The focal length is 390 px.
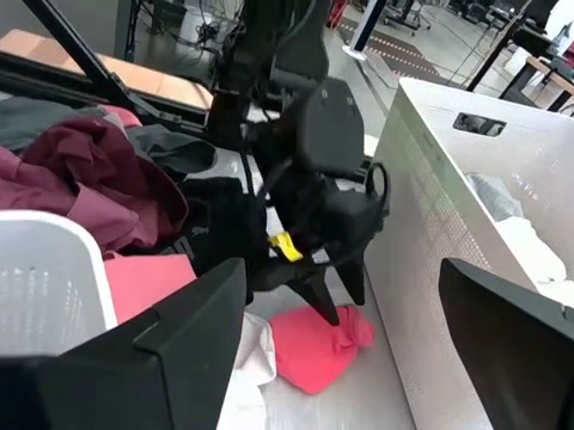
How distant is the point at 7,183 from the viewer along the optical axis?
30.0 centimetres

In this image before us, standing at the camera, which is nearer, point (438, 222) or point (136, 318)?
point (136, 318)

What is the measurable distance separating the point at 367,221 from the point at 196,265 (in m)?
0.164

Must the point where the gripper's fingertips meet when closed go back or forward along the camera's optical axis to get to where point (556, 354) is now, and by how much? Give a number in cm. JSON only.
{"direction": "back", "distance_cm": 4.8}

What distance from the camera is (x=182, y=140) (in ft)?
1.528

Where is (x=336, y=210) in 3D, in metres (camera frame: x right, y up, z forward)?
(0.044, 0.004, 0.340)

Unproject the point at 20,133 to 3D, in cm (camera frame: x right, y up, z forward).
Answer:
(-24.3, 7.5, 36.4)

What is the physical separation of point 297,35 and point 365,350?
33.6 centimetres

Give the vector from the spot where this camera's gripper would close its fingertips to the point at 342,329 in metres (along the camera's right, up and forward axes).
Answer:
(0.044, -0.104, 0.307)

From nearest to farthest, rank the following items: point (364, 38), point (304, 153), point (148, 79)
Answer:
point (304, 153), point (148, 79), point (364, 38)

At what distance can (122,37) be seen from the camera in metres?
1.743

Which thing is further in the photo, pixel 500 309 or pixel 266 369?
pixel 266 369

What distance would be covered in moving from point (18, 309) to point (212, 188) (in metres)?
0.307

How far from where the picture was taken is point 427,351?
13.89 inches

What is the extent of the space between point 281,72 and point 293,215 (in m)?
0.135

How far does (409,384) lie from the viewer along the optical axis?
382mm

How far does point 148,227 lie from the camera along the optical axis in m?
0.335

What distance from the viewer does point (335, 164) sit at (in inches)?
11.89

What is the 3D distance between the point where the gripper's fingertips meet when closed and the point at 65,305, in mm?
122

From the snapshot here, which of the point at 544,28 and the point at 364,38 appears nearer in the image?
the point at 544,28

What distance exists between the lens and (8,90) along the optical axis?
1.709ft

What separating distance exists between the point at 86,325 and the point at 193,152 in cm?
33.8

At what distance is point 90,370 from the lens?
45 mm

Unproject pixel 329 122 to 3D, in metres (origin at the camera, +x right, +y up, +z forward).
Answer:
(0.033, 0.072, 0.302)

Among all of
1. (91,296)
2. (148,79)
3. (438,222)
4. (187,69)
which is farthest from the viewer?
(187,69)

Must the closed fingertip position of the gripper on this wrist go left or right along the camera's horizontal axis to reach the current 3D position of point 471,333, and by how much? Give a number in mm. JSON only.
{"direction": "right", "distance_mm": 27}

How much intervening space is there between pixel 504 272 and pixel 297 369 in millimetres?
211
